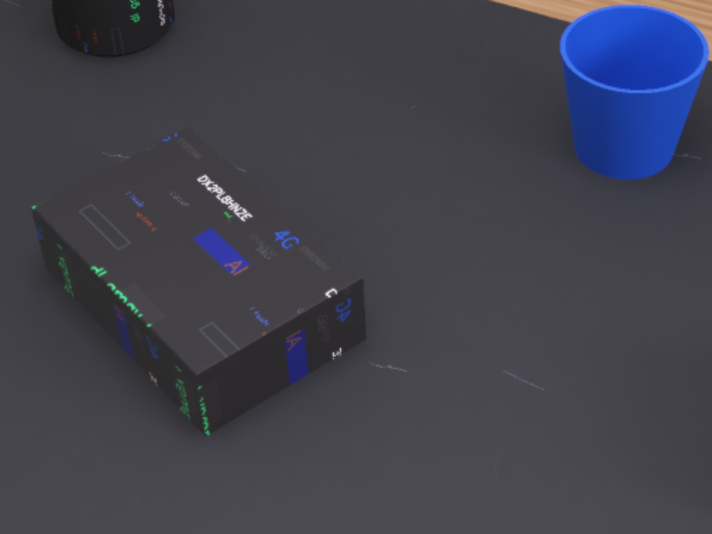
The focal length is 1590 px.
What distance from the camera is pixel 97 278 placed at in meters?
0.87

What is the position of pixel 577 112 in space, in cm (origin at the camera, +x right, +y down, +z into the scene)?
(13.4, -9.4, 96.3)

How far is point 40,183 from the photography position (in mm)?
1003

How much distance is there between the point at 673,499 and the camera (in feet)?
2.66

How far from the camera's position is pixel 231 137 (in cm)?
102.8

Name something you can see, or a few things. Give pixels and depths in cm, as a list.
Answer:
- cup [630,61]: 100.1 cm

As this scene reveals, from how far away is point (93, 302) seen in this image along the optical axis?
0.90 m

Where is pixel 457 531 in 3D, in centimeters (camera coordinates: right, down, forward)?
(5.1, 13.3, 80.1)

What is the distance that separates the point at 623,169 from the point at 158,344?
31.7cm

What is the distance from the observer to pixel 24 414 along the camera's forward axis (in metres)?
0.87

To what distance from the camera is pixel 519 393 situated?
86.4cm

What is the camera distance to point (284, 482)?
2.713ft
